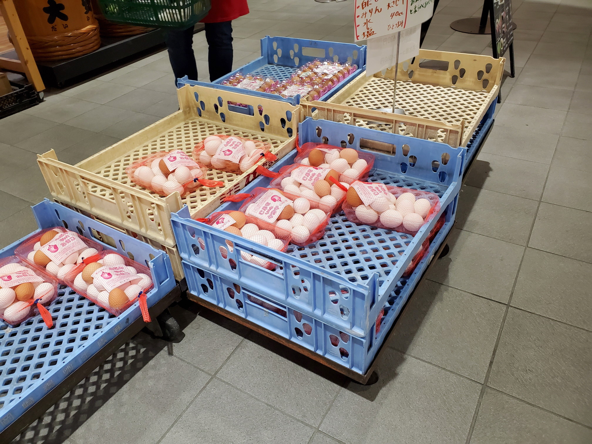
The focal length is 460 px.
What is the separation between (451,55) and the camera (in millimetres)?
2486

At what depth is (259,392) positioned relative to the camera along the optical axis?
1583 millimetres

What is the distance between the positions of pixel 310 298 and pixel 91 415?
34.0 inches

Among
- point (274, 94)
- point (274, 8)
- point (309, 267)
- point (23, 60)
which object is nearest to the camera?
point (309, 267)

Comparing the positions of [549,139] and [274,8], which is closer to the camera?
[549,139]

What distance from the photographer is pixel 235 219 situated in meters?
1.65

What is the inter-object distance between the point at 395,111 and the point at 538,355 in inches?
51.8

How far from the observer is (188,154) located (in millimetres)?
2162

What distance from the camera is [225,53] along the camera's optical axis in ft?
9.84

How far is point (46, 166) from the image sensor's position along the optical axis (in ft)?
6.00

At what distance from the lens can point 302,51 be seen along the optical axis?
3104 millimetres

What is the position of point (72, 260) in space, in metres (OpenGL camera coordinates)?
(-0.87, -0.15, -1.77)

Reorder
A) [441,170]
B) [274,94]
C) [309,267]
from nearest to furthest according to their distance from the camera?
[309,267]
[441,170]
[274,94]

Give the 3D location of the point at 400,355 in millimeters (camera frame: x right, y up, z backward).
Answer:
(387, -494, -1690)

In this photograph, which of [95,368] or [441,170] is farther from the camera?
[441,170]

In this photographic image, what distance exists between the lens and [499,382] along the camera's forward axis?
5.18 feet

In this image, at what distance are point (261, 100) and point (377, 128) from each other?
58 cm

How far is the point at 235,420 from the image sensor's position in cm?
150

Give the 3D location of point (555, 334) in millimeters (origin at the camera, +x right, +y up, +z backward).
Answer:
(991, -430, -1739)

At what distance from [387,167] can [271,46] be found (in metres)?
1.63

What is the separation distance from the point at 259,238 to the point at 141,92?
3.19m

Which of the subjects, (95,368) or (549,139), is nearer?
(95,368)

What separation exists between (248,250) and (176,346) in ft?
1.88
